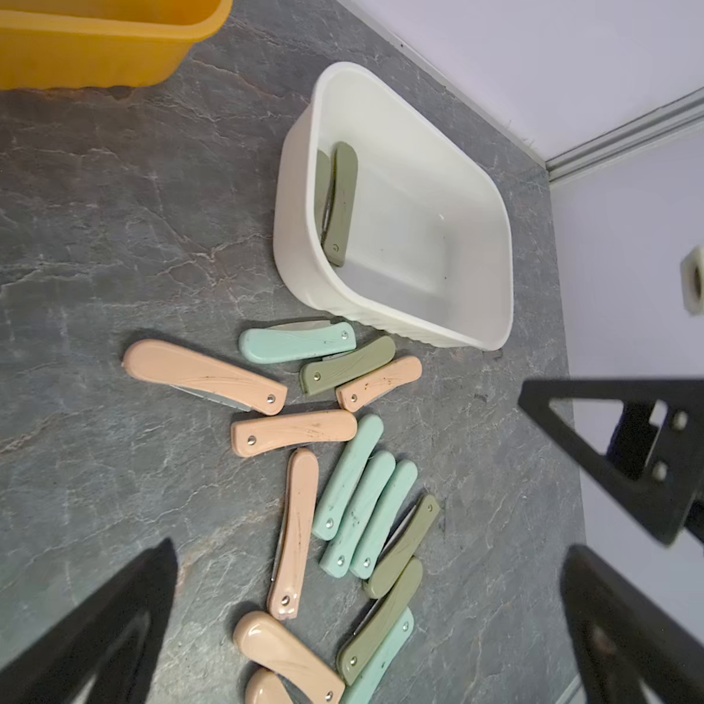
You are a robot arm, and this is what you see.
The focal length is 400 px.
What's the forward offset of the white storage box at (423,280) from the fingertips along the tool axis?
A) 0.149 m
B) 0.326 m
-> B
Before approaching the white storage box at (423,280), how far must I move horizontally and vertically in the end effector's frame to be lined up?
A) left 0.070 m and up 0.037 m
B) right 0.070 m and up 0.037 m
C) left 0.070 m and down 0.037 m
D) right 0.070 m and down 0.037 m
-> D
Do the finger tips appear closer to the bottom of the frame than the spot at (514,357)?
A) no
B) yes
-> B
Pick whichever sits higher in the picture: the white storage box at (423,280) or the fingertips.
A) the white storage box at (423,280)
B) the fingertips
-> A
